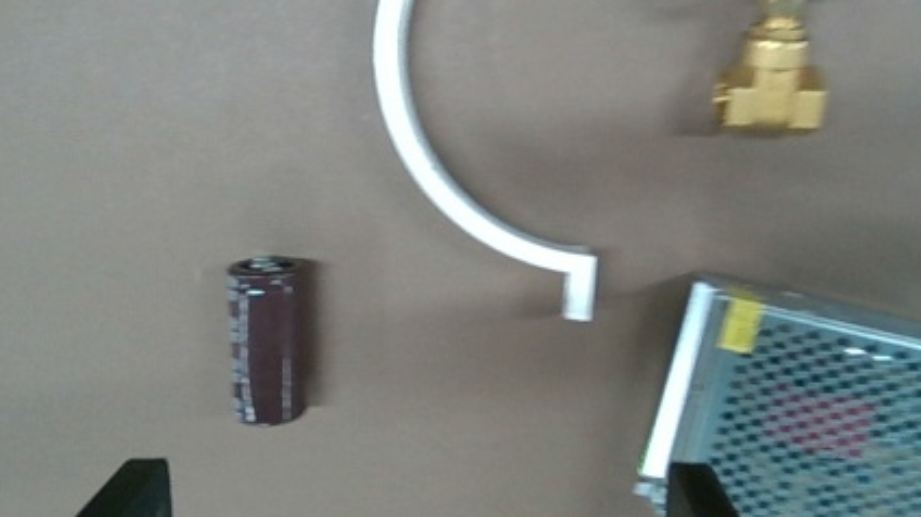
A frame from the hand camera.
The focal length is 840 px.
Query: Suppose the red-handled brass valve stays put and the dark maroon cylindrical electrolytic capacitor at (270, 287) is blown toward it. Would the dark maroon cylindrical electrolytic capacitor drift to the right in the photo?
Result: yes
Query: Would the left-right distance between the dark maroon cylindrical electrolytic capacitor and the red-handled brass valve start shrinking if the dark maroon cylindrical electrolytic capacitor rolled toward the right of the picture?
Result: yes
Query: Reading the photo row by row from the top, which of the red-handled brass valve or the dark maroon cylindrical electrolytic capacitor would you reach first?
Result: the red-handled brass valve
